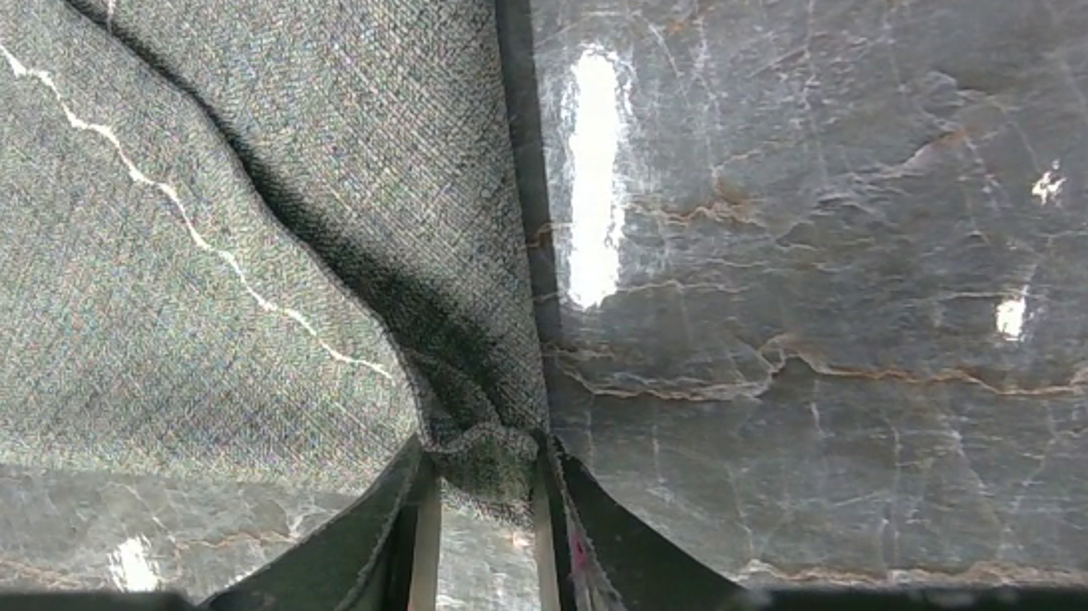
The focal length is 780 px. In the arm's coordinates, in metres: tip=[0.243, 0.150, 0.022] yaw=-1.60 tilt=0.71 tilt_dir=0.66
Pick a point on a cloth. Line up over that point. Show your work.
Cloth: at (193, 202)
Spot straight below the gripper: (487, 450)
Error right in the picture: about -0.066 m
Error up in the picture: about 0.043 m
Picture right, in the arm's axes = (cos(yaw), sin(yaw)) = (cos(-1.60), sin(-1.60)) = (-0.029, -1.000)
Picture up, in the arm's axes = (-sin(yaw), cos(yaw)) = (1.000, -0.029)
Move = error right * picture right + error up * picture up = -0.066 * (-0.029, -1.000) + 0.043 * (1.000, -0.029) = (0.045, 0.065) m
New position = tip + move = (0.243, 0.150) + (0.045, 0.065) = (0.288, 0.215) m
Distance to move = sqrt(0.045^2 + 0.065^2) = 0.079 m
Lined up before the move (within 0.02 m)? 0.079 >= 0.02, so no
